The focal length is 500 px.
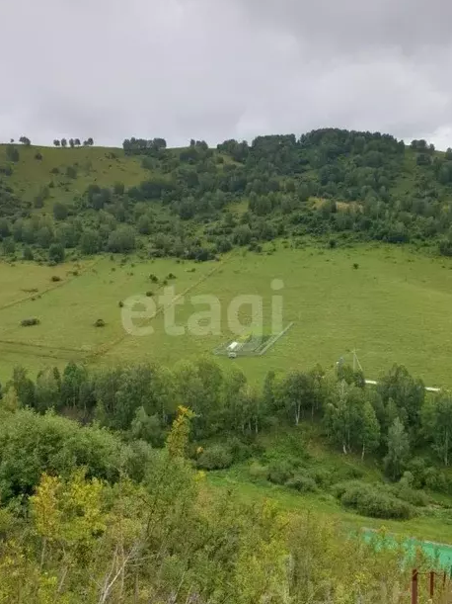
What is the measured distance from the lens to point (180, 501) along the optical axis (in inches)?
503

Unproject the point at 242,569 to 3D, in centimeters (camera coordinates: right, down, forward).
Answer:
(34, 558, 1018)

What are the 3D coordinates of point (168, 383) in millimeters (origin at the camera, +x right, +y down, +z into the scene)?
(-7356, 10370, 62362)

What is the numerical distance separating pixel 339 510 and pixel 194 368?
24.7m

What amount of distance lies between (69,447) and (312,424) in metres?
38.8

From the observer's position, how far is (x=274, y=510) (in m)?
18.8

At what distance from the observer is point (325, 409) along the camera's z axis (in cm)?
5936

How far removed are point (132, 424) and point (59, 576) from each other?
48.2 meters

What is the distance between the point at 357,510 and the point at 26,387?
4462 cm

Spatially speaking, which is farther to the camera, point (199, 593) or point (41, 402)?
point (41, 402)

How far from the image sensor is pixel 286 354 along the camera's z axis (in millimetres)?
78256

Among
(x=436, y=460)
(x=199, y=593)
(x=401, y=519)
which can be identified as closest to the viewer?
(x=199, y=593)

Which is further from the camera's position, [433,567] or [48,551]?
[433,567]

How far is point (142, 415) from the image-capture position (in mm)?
58453

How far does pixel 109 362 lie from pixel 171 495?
6908 cm

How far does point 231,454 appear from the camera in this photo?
57232 millimetres

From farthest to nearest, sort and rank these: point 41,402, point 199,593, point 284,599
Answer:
point 41,402 → point 199,593 → point 284,599

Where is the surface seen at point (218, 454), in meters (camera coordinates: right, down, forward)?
(-0.87, 17.55, 56.48)

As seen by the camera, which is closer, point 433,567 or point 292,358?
point 433,567

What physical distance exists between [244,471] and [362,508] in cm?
1350

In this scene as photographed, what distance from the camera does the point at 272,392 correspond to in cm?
6104

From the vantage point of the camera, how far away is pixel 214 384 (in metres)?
62.1

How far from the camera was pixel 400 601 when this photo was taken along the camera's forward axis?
14.2 metres
